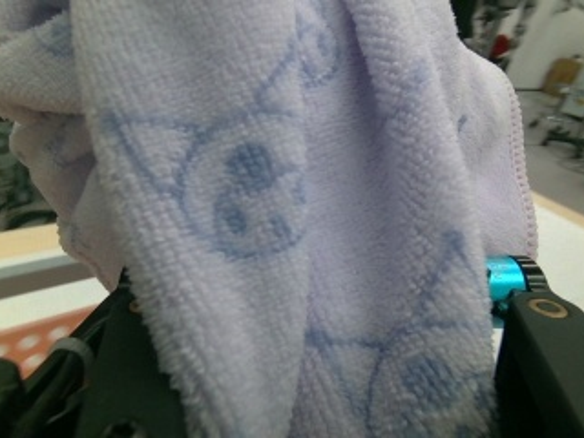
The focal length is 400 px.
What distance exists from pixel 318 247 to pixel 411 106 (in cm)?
2.9

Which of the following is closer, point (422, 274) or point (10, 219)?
point (422, 274)

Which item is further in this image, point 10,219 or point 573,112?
point 573,112

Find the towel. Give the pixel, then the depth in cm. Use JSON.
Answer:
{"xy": [261, 199], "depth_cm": 6.1}

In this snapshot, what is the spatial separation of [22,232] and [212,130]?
1.332 ft

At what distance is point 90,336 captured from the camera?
6.8 cm

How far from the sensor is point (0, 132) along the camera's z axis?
1.316 m

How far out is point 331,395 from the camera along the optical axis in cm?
6.8

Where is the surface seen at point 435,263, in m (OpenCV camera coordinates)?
(0.024, 0.008, 0.067)

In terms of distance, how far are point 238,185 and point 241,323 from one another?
21 mm

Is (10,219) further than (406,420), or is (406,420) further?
(10,219)

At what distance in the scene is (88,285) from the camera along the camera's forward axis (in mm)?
239

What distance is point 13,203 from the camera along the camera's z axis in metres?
1.422

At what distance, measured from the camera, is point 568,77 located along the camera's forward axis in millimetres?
4014

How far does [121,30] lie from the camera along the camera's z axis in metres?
0.061

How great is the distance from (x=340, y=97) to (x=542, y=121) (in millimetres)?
4742

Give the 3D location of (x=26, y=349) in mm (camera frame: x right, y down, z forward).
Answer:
(-153, 75, 222)

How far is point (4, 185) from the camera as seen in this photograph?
1379 millimetres
